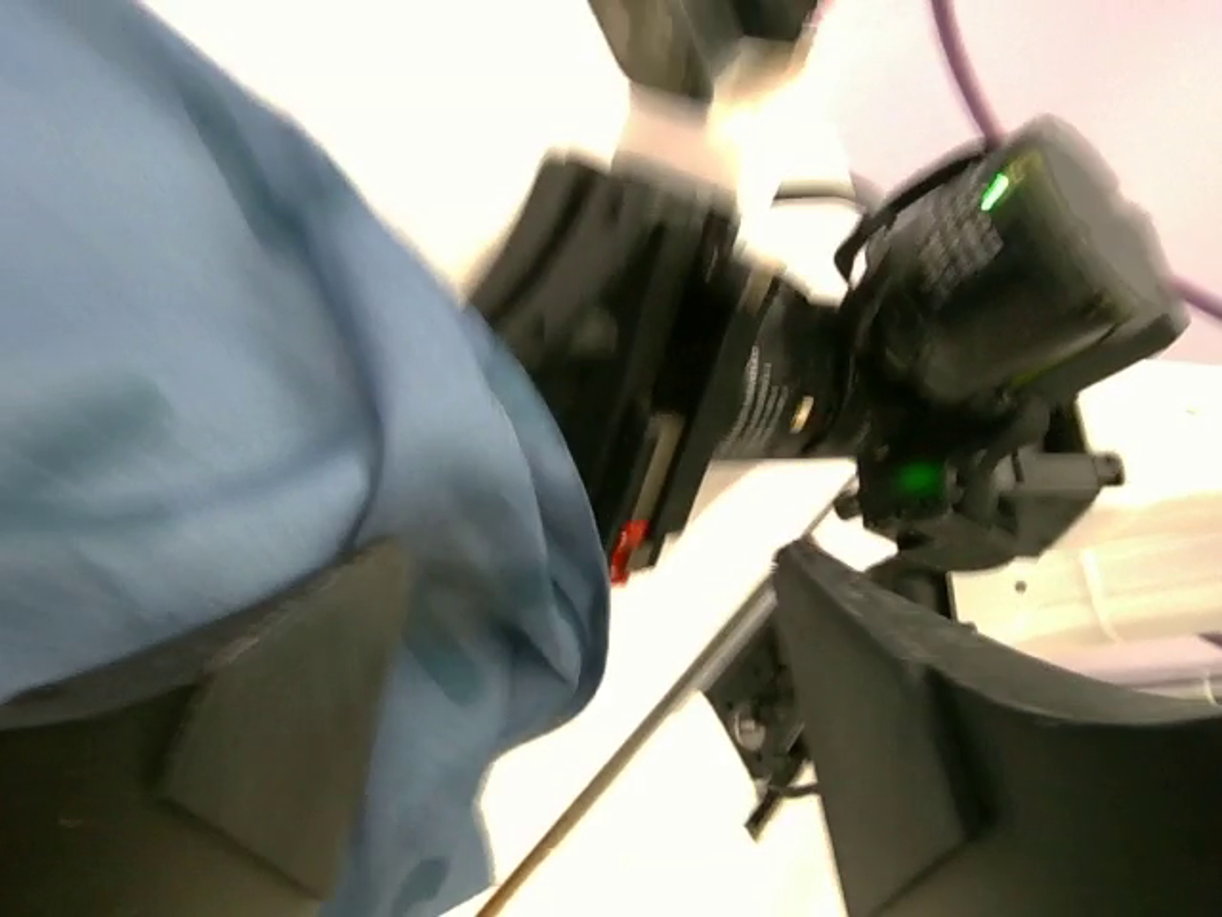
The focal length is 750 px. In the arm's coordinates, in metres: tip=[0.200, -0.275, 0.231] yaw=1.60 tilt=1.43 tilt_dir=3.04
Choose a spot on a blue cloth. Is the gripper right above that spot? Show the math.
Blue cloth: pixel (249, 390)
Spot straight below the gripper: (507, 585)
Gap right in the image ≈ -0.062 m
Gap up in the image ≈ 0.023 m
Image right, in the arm's axes = (cos(yaw), sin(yaw)) = (cos(1.60), sin(1.60)) = (-0.029, 1.000)
Image up, in the arm's axes = (-sin(yaw), cos(yaw)) = (-1.000, -0.029)
Move = gap right × image right + gap up × image up = -0.062 × (-0.029, 1.000) + 0.023 × (-1.000, -0.029) = (-0.021, -0.063) m
Goal = tip + move = (0.200, -0.275) + (-0.021, -0.063) = (0.179, -0.338) m
Distance to move = √((-0.021)² + (-0.063)²) = 0.066 m
Lined up (within 0.02 m)? 0.066 ≥ 0.02, so no
